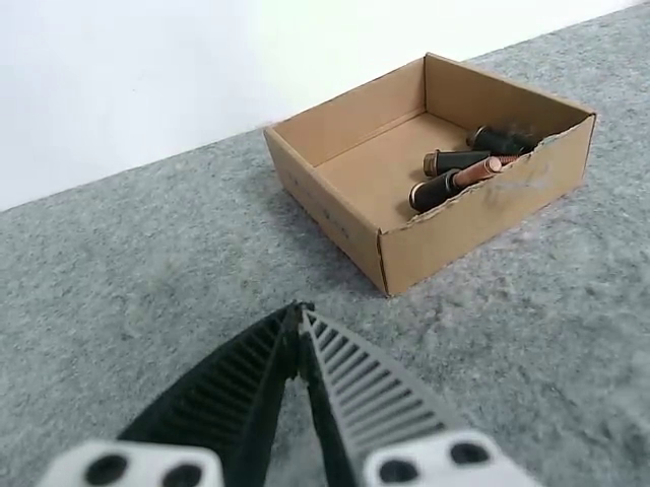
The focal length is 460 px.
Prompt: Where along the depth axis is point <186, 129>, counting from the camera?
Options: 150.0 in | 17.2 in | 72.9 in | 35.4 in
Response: 17.2 in

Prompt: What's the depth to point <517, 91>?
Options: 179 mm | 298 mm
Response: 298 mm

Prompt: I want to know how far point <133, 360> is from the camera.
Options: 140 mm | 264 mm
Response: 264 mm

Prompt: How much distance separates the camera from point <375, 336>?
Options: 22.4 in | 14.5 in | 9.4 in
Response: 9.4 in

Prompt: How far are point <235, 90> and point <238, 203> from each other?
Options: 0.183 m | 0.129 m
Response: 0.129 m

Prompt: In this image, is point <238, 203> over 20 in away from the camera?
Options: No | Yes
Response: No

